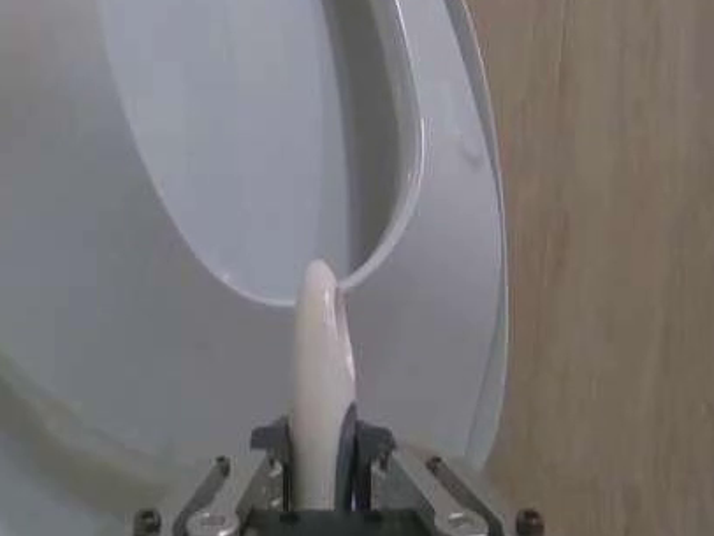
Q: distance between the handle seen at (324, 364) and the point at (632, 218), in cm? Roughly 54.8 cm
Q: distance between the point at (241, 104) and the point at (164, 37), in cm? Roughly 5.4 cm
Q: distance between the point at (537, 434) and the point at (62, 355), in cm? Roughly 55.5 cm
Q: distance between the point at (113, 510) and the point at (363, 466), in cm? Roughly 11.2 cm
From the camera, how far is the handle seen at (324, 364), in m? Roughly 0.180 m
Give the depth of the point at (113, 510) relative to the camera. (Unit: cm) Roughly 21.8 cm
